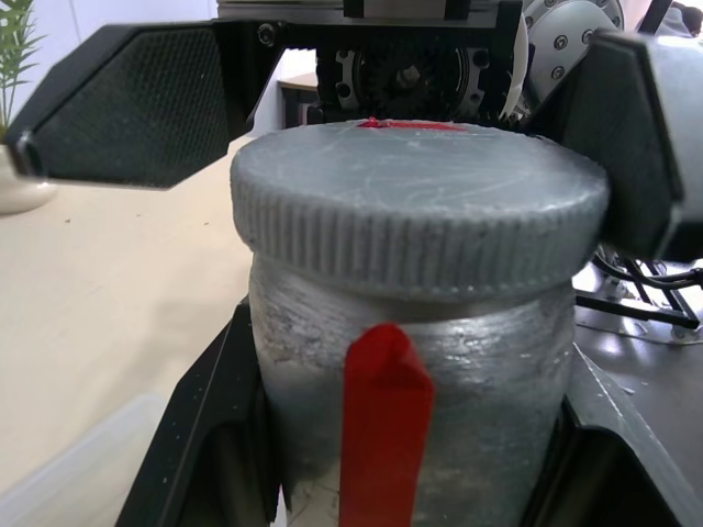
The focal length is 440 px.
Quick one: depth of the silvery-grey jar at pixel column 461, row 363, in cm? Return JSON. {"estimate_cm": 5.5}
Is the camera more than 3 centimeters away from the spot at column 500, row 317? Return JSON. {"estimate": true}
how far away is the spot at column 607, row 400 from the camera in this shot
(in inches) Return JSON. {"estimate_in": 2.4}
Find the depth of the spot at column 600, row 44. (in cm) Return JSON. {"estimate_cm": 6.5}
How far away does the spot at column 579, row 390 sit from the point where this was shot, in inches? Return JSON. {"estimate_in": 2.5}
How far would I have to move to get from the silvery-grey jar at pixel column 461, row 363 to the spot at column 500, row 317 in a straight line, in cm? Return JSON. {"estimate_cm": 0.8}
